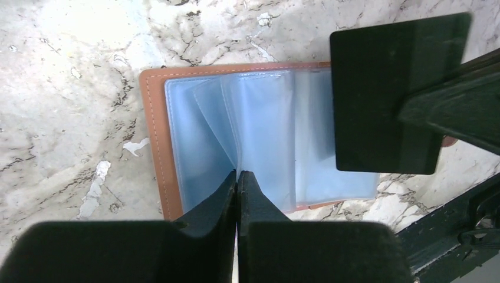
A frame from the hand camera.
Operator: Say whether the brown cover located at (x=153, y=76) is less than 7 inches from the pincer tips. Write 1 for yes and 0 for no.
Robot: 1
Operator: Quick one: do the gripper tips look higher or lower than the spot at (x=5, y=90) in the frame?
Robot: lower
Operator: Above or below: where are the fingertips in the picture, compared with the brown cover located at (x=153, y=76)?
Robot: below
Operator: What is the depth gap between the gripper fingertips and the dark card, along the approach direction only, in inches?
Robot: 0.8
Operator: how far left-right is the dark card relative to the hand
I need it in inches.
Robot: 2.8 right
